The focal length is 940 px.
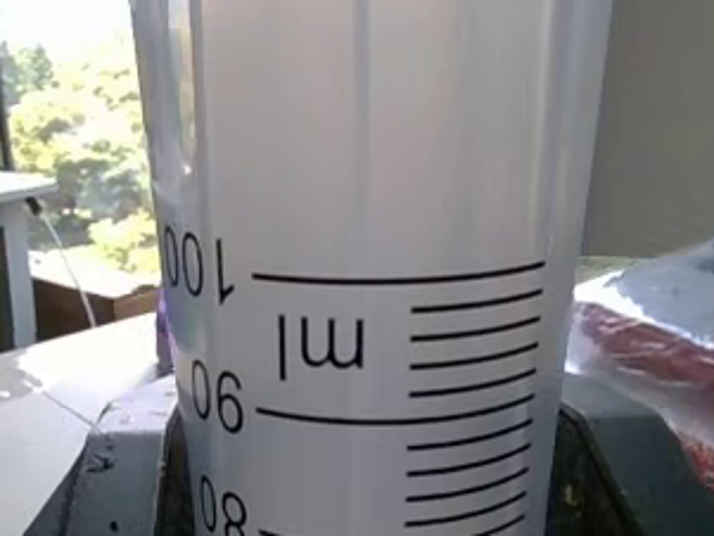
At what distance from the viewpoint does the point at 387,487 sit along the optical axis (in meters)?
0.070

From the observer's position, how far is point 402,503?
2.79 inches

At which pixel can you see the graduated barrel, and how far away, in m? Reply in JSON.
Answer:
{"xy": [361, 276], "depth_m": 0.067}

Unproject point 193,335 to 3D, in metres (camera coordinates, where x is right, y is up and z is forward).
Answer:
(-0.013, -0.005, 0.074)

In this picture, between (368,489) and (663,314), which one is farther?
(663,314)

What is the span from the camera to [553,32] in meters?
0.069

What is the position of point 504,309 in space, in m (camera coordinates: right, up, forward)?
(0.011, -0.003, 0.070)

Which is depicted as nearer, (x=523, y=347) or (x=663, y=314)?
(x=523, y=347)

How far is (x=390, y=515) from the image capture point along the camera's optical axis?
0.234ft

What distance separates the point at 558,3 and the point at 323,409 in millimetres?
33

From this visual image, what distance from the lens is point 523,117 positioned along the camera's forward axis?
69mm

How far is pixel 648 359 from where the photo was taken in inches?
14.69

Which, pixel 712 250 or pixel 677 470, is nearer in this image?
pixel 677 470

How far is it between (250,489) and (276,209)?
0.075 feet

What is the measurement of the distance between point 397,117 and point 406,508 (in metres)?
0.029

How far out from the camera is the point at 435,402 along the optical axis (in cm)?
6.9

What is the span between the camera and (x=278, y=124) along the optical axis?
6.6cm
